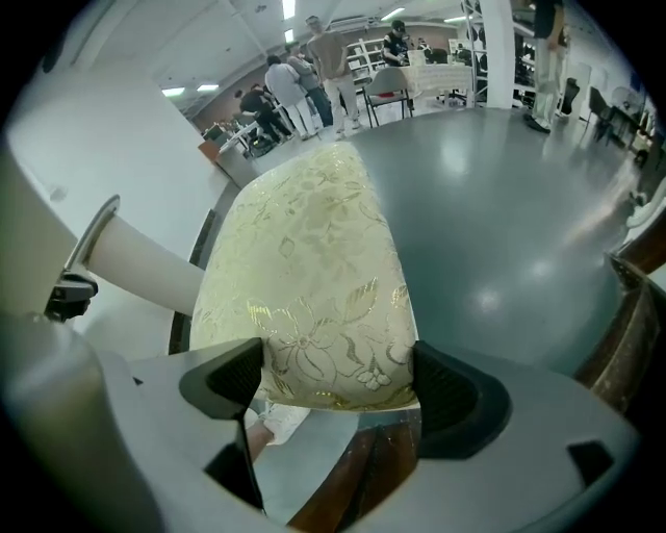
> From the camera's point of view, which is nearer: pixel column 433, row 200 or pixel column 434, row 290?
pixel column 434, row 290
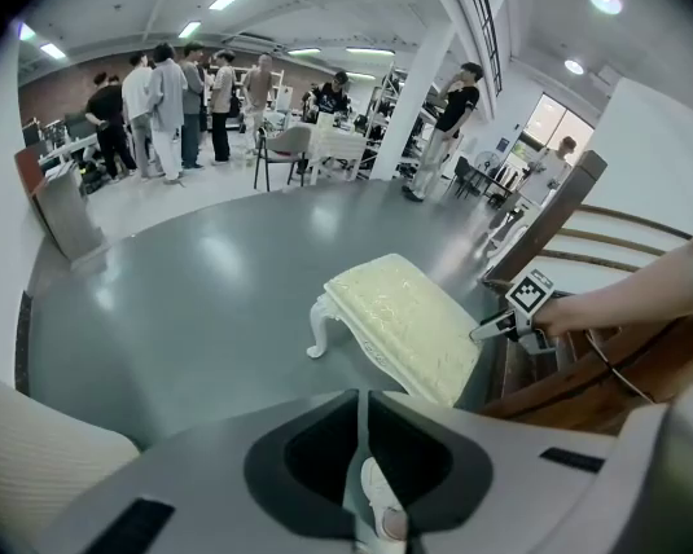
> From the camera's point of view, which is nearer: pixel column 253, row 150 or the stool at column 400, row 316?
the stool at column 400, row 316
